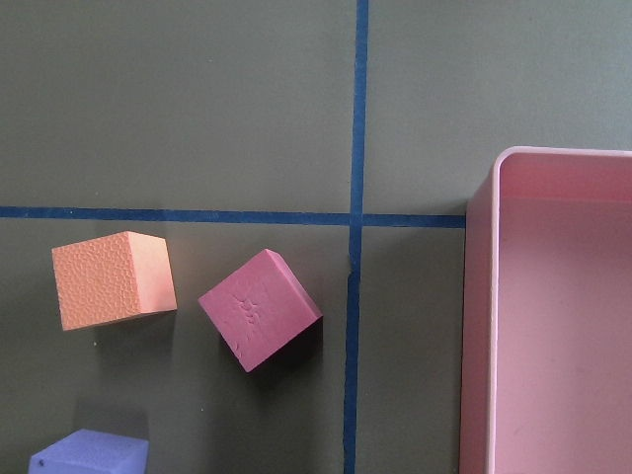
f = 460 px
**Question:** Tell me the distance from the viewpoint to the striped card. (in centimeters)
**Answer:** I can't spot any striped card.

**Question:** Find a pink bin. Give the pixel, then the depth in centimeters.
**Answer:** x=479, y=295, 29.7cm

**Question:** Need depth of point x=463, y=447 from the camera. (in centimeters)
**Answer:** I'd estimate 32.9cm.

**Question:** Find a dented crimson cube. Give the pixel, then the depth in centimeters.
**Answer:** x=260, y=307, 31.3cm

